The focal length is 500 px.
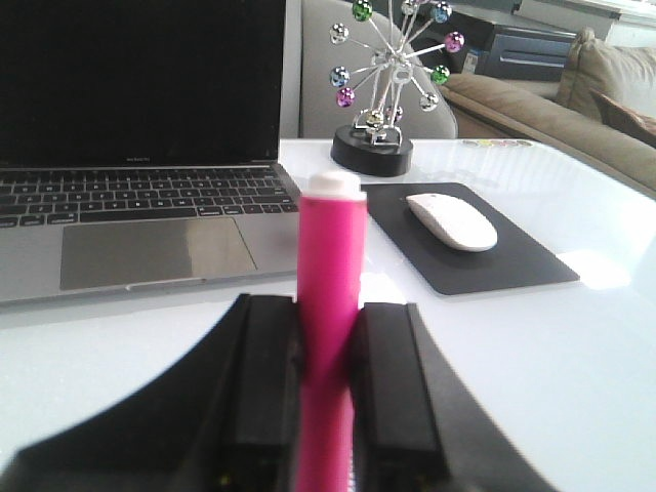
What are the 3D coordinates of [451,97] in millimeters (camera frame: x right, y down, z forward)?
(385, -394, 1584)

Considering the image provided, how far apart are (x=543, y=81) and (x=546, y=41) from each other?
0.143 m

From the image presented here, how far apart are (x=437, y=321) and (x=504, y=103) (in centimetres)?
119.1

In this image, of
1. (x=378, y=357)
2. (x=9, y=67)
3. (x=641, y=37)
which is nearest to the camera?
(x=378, y=357)

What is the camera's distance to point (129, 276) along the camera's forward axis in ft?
1.198

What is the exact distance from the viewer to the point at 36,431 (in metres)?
0.260

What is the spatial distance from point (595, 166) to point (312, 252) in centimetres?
124.3

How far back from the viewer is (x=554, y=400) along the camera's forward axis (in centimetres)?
34.1

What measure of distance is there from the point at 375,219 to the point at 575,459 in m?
0.279

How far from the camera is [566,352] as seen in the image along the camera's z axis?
1.270 feet

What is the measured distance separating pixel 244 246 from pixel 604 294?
33.2 centimetres

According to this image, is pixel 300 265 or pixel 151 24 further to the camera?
pixel 151 24

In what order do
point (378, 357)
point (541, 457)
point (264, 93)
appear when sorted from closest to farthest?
1. point (378, 357)
2. point (541, 457)
3. point (264, 93)

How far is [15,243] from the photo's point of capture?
37.6 centimetres

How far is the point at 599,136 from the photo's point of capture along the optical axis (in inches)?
47.22

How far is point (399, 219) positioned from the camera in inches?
20.70

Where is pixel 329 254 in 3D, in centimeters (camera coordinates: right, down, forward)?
(0.0, 0.6, 10.3)

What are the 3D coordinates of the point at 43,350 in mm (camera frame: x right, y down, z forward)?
(-172, 77, 306)

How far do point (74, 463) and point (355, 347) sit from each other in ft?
0.185

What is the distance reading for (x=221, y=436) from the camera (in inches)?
2.99

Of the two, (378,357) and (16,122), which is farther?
(16,122)

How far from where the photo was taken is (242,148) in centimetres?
56.3

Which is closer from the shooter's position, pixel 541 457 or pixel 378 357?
pixel 378 357
